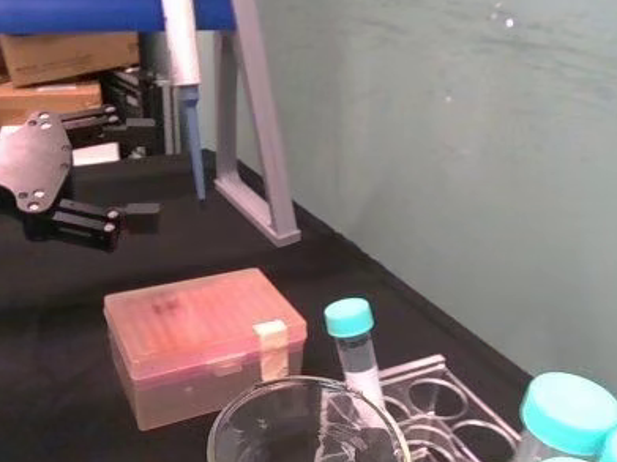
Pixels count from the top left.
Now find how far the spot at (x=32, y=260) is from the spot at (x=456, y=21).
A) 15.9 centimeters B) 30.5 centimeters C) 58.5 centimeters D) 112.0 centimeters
C
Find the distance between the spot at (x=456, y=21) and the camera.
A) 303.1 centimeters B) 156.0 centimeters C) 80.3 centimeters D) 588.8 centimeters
C
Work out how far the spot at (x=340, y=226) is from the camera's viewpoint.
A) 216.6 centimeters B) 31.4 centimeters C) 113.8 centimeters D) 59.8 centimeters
C
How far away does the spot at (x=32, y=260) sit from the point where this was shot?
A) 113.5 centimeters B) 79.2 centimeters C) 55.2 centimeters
C
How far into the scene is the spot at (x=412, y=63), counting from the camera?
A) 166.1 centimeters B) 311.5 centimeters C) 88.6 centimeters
C
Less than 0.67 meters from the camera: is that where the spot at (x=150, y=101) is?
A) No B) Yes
A
